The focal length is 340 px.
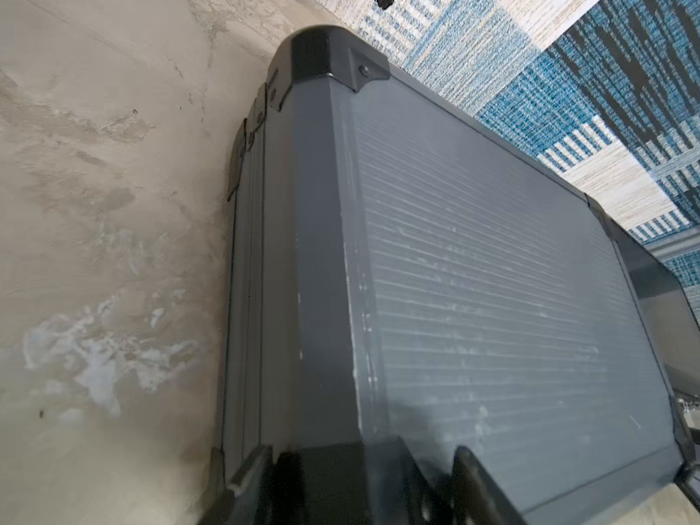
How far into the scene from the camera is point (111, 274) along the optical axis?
0.161 meters

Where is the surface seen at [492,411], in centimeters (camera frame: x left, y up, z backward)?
(-5.0, -4.9, -11.7)

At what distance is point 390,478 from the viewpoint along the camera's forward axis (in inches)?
3.12

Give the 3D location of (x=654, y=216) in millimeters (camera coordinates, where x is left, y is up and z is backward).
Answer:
(-578, 82, -622)

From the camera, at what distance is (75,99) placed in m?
0.180

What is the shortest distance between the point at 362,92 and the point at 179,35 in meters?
0.164

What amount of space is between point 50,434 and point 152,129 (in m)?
0.147

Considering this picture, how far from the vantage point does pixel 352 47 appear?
0.507ft

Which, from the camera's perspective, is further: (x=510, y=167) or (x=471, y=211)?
(x=510, y=167)

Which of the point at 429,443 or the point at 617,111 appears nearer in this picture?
the point at 429,443

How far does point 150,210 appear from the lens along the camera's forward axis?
18.1 cm

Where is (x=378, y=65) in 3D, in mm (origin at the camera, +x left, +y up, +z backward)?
(-14, 87, -162)

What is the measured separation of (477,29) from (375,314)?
406mm

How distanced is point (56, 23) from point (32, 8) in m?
0.010

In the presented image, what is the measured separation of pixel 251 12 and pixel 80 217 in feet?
0.702

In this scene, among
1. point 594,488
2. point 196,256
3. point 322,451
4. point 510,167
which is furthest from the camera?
point 510,167

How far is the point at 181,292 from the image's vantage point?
0.175 meters

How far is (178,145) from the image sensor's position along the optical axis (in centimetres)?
20.4

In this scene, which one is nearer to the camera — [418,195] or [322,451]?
[322,451]

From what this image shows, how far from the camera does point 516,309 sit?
0.505 ft

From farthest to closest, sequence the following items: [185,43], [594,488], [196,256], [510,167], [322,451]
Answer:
[185,43] → [510,167] → [196,256] → [594,488] → [322,451]

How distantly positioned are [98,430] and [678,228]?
0.918 metres

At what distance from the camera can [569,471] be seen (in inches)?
5.23
